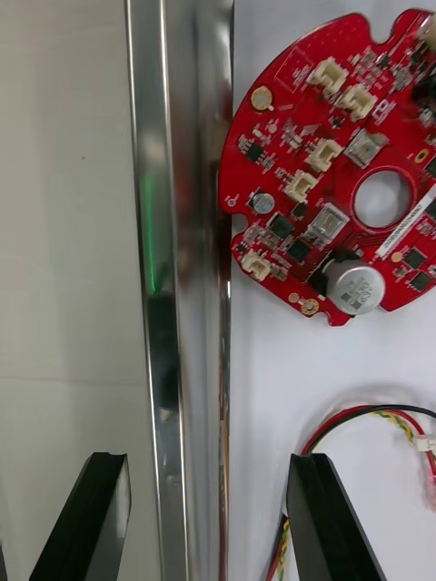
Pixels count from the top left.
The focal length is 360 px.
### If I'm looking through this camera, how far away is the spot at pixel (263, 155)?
~10.9 centimeters.

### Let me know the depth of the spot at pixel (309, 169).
~11.0 centimeters.

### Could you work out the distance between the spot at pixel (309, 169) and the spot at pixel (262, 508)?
~14.2 centimeters.

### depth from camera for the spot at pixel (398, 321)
~13.0 centimeters.

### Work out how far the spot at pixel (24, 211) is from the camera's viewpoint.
~13.8 centimeters.

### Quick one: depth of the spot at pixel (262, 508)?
~15.7 centimeters.

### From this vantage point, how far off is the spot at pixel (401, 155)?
~11.0 centimeters.

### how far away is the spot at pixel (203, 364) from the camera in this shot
~12.9 centimeters.

